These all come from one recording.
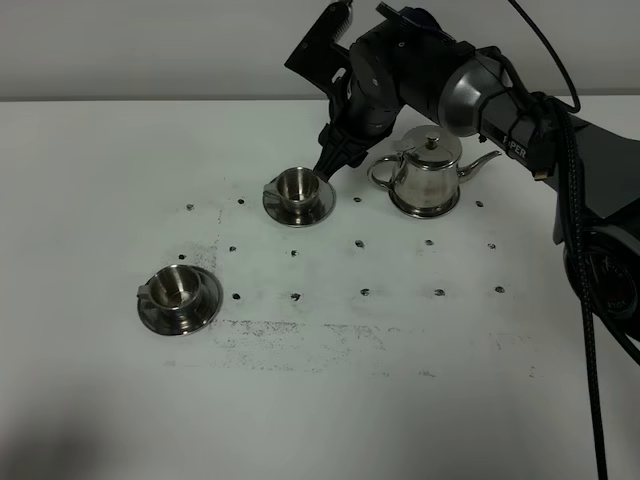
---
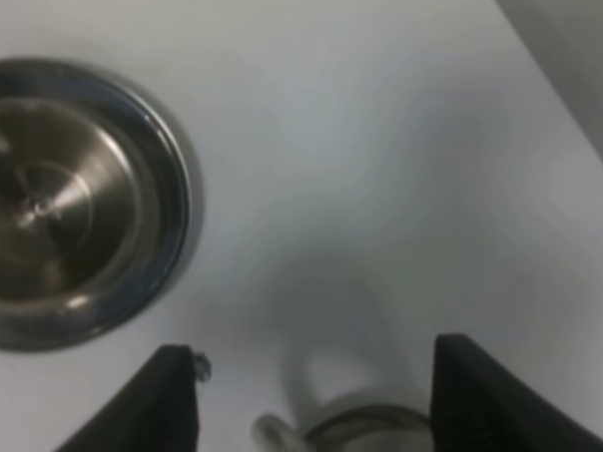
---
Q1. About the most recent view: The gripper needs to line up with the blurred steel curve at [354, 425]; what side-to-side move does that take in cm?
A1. 2.6 right

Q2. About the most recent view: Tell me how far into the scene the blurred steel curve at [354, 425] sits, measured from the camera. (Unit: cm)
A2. 23.0

